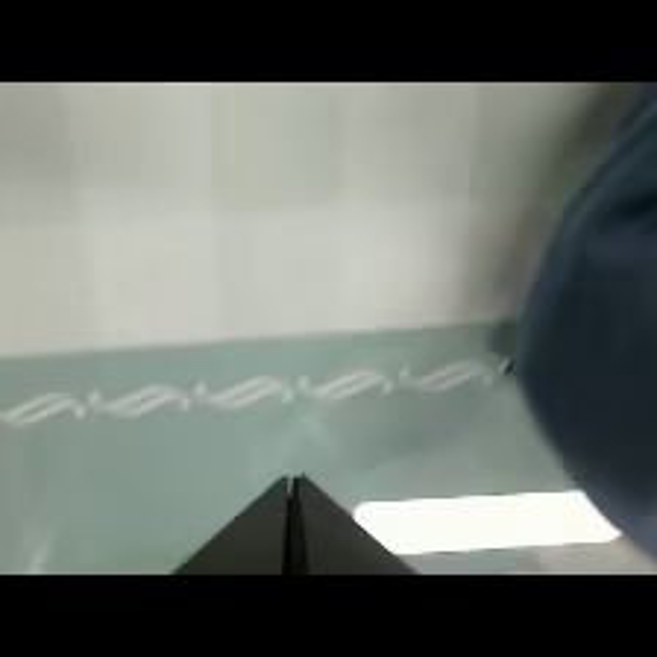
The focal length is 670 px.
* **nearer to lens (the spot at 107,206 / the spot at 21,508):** The spot at 107,206
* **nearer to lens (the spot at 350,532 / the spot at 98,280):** The spot at 350,532
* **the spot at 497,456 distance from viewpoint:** 0.265 m
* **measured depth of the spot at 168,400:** 0.241 m
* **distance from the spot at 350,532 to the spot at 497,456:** 0.132 m
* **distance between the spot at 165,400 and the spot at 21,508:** 0.070 m
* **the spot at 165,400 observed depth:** 0.241 m
